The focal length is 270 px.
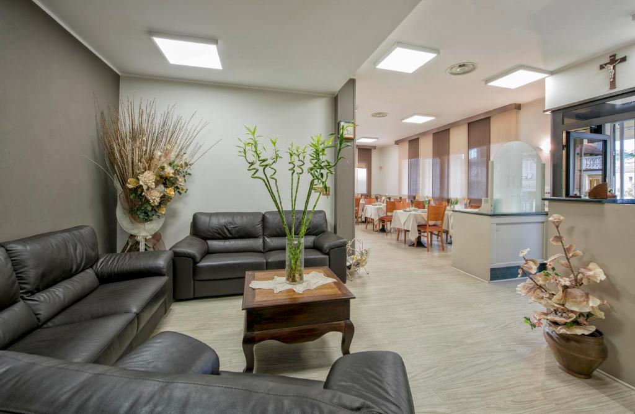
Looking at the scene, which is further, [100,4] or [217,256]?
[217,256]

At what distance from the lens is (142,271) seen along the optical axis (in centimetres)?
242

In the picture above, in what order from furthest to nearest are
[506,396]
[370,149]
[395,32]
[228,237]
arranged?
[370,149] → [228,237] → [395,32] → [506,396]

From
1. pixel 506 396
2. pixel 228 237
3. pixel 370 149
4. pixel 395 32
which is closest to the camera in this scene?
pixel 506 396

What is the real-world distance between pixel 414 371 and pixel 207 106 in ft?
13.0

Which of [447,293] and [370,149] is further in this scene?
[370,149]

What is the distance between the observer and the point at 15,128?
203 centimetres

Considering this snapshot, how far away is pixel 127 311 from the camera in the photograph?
1.78m

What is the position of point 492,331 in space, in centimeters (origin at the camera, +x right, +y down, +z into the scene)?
(156, 110, 236)

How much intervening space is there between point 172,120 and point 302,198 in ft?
7.01

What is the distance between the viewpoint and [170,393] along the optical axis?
46cm

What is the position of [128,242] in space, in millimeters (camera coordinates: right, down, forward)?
(-2262, 422, 3172)

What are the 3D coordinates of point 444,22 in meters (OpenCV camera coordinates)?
(1.32, -1.91, 2.75)

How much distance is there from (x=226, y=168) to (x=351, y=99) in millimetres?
2182

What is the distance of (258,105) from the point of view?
13.2 feet

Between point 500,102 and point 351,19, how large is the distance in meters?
4.70

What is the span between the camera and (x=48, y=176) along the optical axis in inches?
92.5

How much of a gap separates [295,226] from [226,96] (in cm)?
216

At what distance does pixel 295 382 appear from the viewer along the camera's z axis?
1.04 meters

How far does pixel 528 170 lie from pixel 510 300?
194 cm

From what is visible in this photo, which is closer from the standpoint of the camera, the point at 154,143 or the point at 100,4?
the point at 100,4

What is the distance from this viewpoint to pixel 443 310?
2758 millimetres

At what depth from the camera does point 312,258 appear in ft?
10.6
